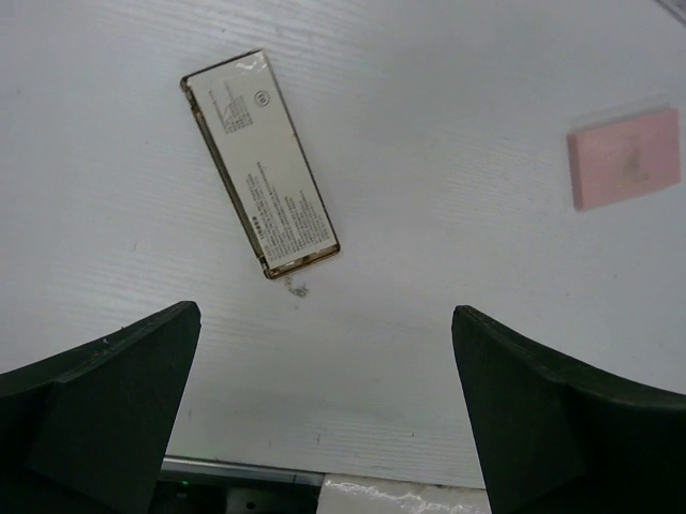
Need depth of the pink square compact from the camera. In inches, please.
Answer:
11.0
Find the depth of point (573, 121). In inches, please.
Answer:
10.9
